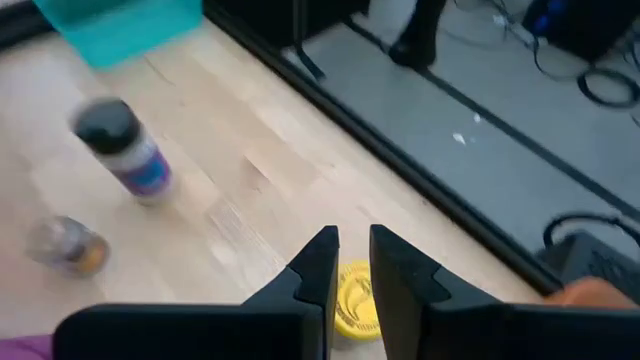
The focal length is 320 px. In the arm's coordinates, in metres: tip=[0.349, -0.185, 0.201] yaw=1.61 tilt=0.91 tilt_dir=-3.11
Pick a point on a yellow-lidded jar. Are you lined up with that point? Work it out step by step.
Yellow-lidded jar: at (355, 299)
Going straight down, the gripper lands at: (333, 325)
Offset right in the picture ≈ 0.010 m
Offset up in the picture ≈ 0.002 m
Picture right, in the arm's axes = (cos(yaw), sin(yaw)) = (cos(1.61), sin(1.61)) = (-0.039, 0.999)
Picture up, in the arm's axes = (-sin(yaw), cos(yaw)) = (-0.999, -0.039)
Move = offset right × picture right + offset up × picture up = 0.010 × (-0.039, 0.999) + 0.002 × (-0.999, -0.039) = (-0.002, 0.010) m
Target = tip + move = (0.349, -0.185) + (-0.002, 0.010) = (0.347, -0.175) m
Length of the move = √((-0.002)² + 0.010²) = 0.010 m
Lined up (within 0.02 m)? 0.010 < 0.02, so yes
